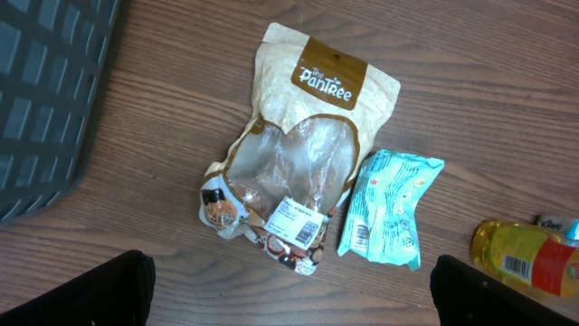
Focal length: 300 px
Explaining to a person looking back at the camera: is the yellow bottle seen at (523, 254) on their right or left relative to the PanTree pouch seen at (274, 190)?
(A) right
(B) left
-> (B)
Interpolating halfway from the yellow bottle seen at (523, 254) toward the PanTree pouch, is the new point to the left or right of where you started?
(A) left
(B) right
-> (A)
When the teal packet seen at (399, 175) is dragged toward the photo's centre, which side of it trails, right or left?
(A) right
(B) left
-> (A)
Is the horizontal gap from the teal packet seen at (399, 175) to the left edge bigger than half the image width?
(A) yes
(B) no
-> (A)
